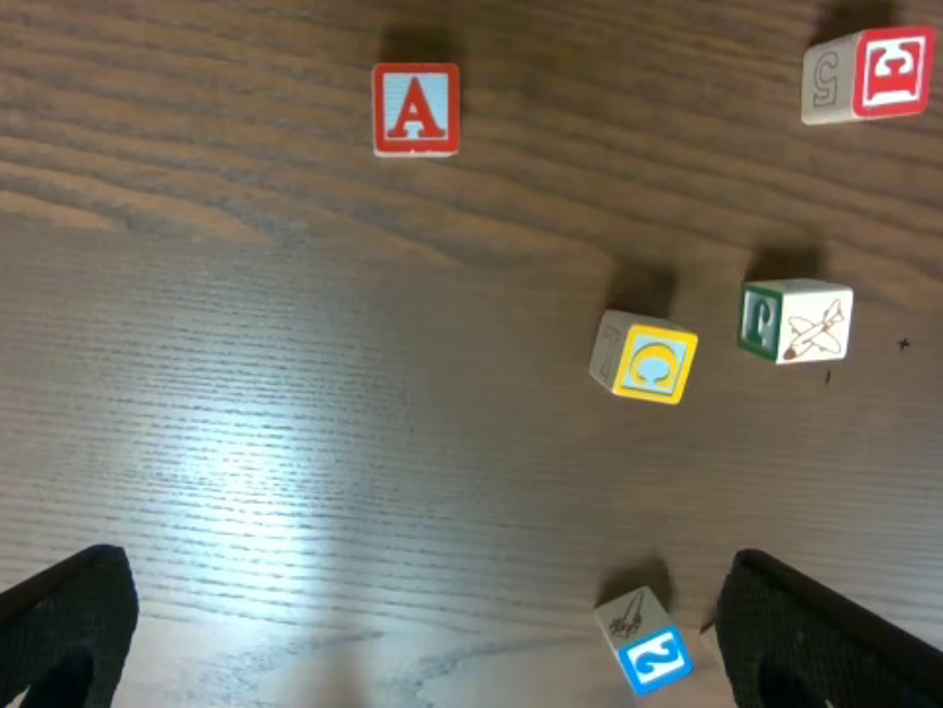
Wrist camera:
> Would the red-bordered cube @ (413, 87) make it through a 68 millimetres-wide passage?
yes
